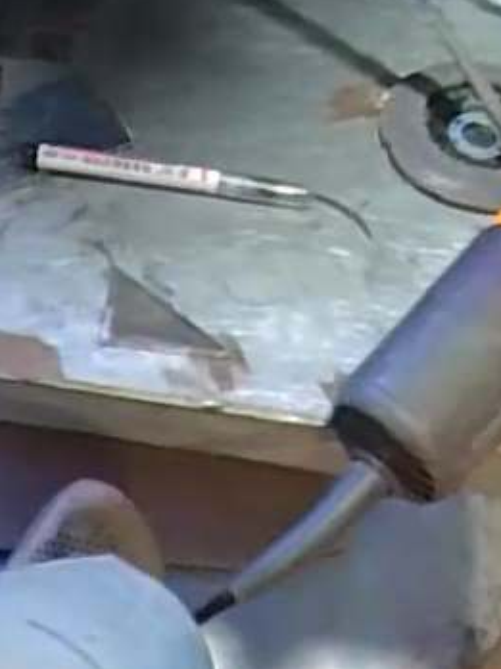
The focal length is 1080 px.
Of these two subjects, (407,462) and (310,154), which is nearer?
(407,462)

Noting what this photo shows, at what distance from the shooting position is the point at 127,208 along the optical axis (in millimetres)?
492

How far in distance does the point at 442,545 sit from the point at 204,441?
0.418 meters

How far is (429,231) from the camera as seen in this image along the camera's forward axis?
49.6cm

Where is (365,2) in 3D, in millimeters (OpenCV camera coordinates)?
(64, -181, 581)

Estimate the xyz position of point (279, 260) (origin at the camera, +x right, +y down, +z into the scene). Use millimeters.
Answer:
(13, -34, 486)

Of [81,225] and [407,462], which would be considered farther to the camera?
[81,225]

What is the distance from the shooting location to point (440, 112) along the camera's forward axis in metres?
0.529

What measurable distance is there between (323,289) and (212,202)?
66mm

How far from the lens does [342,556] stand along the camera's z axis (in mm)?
816

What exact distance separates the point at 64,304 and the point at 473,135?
215 mm

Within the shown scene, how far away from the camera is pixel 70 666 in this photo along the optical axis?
34.3 centimetres

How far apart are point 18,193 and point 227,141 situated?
0.338 ft

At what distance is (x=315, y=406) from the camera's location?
450 millimetres

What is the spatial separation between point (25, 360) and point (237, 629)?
393 millimetres

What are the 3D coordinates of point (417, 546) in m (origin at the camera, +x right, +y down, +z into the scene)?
(0.119, 0.150, 0.830)

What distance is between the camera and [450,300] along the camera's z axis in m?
0.414

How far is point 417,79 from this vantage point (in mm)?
538

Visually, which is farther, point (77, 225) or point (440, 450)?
point (77, 225)

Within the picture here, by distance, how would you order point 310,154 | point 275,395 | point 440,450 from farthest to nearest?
point 310,154 → point 275,395 → point 440,450

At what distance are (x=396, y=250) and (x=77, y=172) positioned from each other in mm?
149

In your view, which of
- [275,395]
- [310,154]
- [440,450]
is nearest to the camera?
[440,450]

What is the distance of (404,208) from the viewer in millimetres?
502
